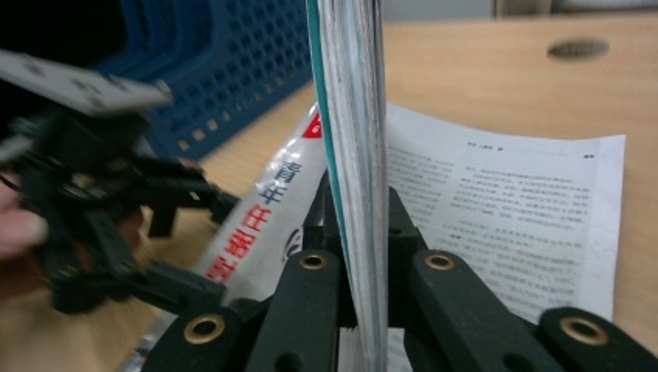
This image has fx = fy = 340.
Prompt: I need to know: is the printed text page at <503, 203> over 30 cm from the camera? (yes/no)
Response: No

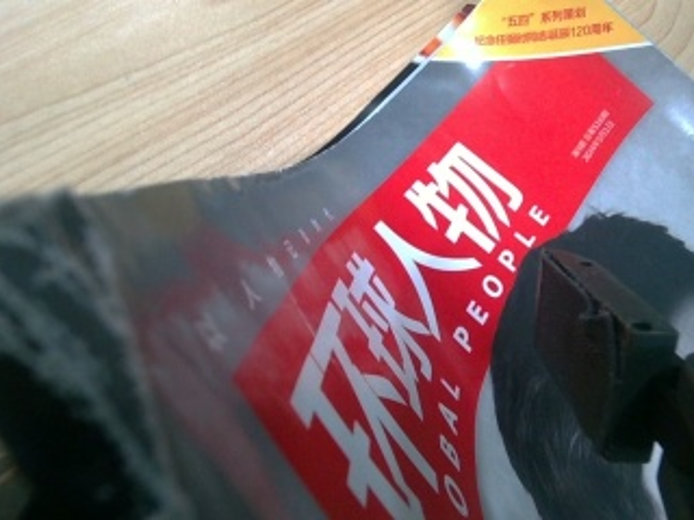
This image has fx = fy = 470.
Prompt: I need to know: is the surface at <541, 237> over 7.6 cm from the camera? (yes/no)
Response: Yes

